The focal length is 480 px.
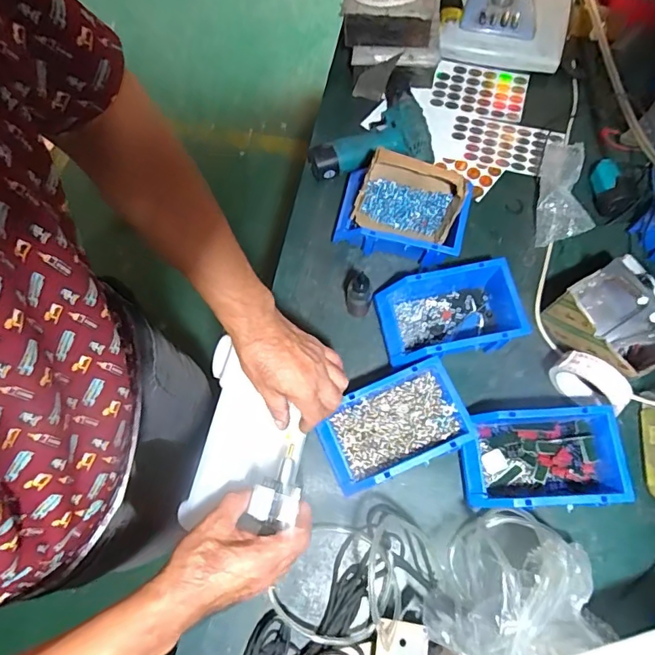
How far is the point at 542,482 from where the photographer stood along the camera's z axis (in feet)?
2.038

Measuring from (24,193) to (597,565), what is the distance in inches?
28.33

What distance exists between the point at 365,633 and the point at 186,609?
269mm

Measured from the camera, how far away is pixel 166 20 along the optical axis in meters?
2.036

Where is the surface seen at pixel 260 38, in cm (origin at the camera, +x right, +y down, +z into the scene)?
(-27.0, -115.9, 191.7)

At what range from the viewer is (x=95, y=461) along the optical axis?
37.0 cm

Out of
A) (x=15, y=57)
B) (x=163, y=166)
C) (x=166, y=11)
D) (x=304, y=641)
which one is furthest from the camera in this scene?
(x=166, y=11)

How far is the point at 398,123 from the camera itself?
795mm

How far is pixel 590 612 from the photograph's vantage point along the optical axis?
57.4 centimetres

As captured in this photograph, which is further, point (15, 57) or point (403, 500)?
point (403, 500)

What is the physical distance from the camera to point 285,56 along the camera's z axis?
189.8 centimetres

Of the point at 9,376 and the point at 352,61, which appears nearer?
the point at 9,376

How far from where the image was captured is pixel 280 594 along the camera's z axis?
0.610 m

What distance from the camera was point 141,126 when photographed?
1.249 ft

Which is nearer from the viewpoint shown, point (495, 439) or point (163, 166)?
point (163, 166)

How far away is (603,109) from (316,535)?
0.819 m

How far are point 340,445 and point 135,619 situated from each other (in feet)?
1.025

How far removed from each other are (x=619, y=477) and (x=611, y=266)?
0.267 m

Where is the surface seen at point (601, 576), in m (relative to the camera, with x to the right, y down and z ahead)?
(0.344, 0.313, 0.602)

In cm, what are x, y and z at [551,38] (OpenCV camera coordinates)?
(39.1, -50.5, 83.5)

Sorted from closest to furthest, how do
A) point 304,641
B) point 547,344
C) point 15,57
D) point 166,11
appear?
point 15,57, point 304,641, point 547,344, point 166,11

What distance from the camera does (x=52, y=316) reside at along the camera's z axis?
30.9cm

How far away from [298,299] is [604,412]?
43.8 cm
